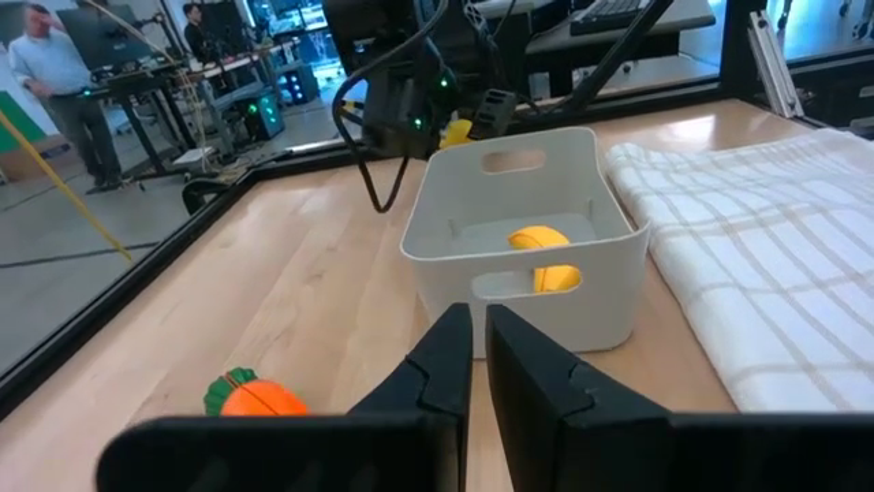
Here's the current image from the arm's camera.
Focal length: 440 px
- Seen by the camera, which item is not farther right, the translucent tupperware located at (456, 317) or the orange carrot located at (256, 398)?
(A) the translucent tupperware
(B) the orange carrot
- B
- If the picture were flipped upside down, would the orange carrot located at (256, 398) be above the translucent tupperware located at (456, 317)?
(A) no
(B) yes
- B
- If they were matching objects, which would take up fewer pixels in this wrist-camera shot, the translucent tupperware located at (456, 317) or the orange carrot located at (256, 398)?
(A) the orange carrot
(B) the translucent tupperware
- A
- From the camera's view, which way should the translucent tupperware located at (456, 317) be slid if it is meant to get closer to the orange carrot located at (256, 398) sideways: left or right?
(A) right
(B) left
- B
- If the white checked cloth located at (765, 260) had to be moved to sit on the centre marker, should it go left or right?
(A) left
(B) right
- A
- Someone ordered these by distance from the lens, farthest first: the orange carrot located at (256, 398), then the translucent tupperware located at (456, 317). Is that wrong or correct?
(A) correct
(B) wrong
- A
